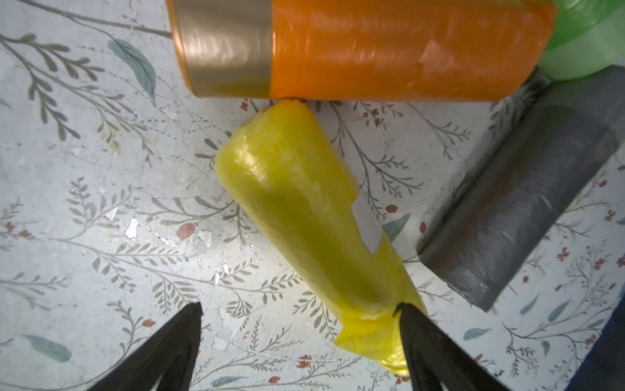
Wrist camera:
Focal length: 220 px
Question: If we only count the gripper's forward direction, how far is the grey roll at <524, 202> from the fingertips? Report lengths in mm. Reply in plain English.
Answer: Ignoring sideways offset, the grey roll at <524, 202> is ahead of the fingertips along the approach axis by 53 millimeters.

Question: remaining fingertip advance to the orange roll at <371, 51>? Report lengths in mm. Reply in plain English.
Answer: The along-axis distance from the fingertips to the orange roll at <371, 51> works out to 29 millimeters.

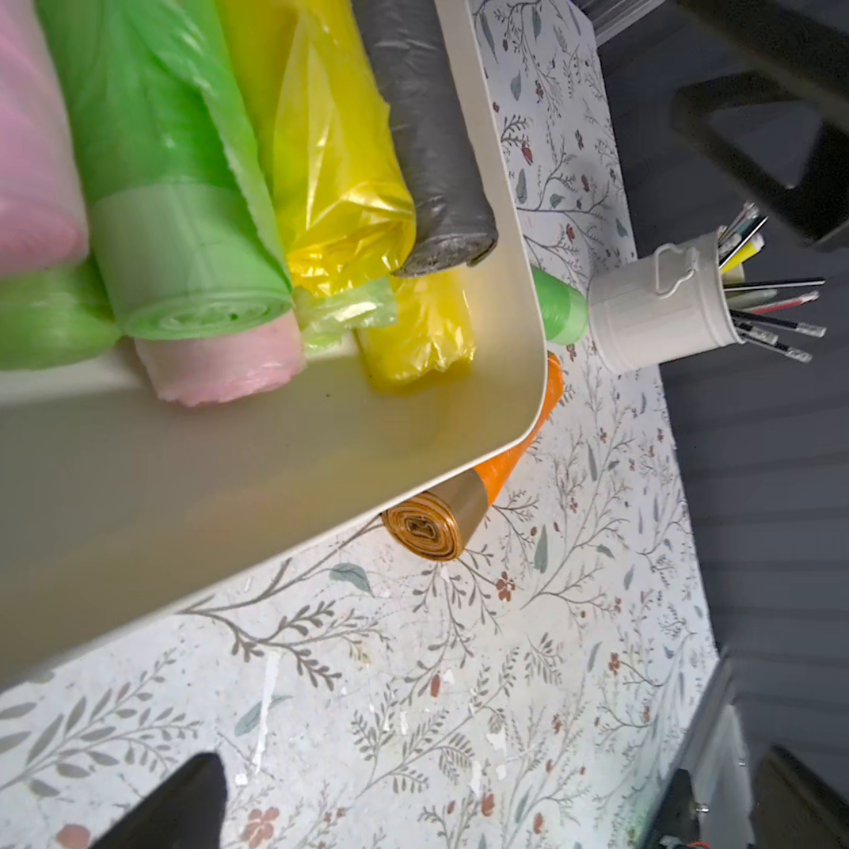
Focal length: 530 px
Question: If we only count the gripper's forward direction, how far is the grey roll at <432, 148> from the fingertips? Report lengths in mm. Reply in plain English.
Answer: Ignoring sideways offset, the grey roll at <432, 148> is ahead of the fingertips along the approach axis by 163 millimeters.

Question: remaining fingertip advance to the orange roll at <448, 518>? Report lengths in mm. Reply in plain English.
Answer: The along-axis distance from the fingertips to the orange roll at <448, 518> works out to 146 millimeters.

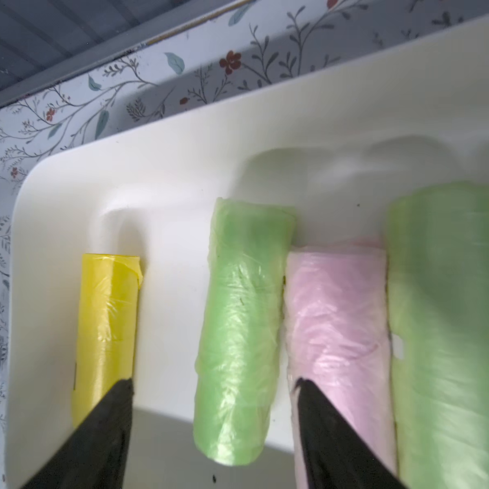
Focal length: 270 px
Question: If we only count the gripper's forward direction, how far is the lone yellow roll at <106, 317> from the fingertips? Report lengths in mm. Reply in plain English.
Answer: Ignoring sideways offset, the lone yellow roll at <106, 317> is ahead of the fingertips along the approach axis by 101 millimeters.

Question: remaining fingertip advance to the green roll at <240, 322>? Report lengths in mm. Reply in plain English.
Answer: The along-axis distance from the fingertips to the green roll at <240, 322> works out to 52 millimeters.

